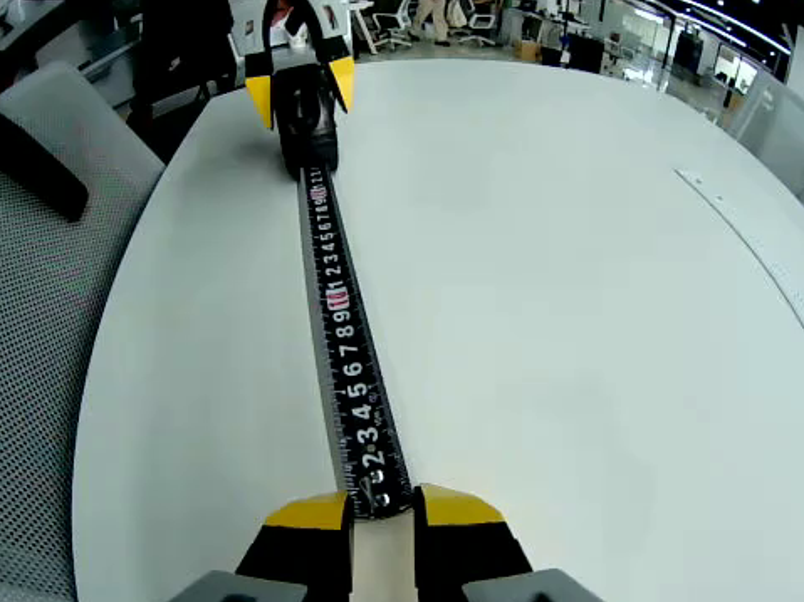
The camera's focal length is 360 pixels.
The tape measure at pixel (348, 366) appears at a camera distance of 15.6 cm.
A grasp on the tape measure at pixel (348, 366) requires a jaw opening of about 2.5 cm.
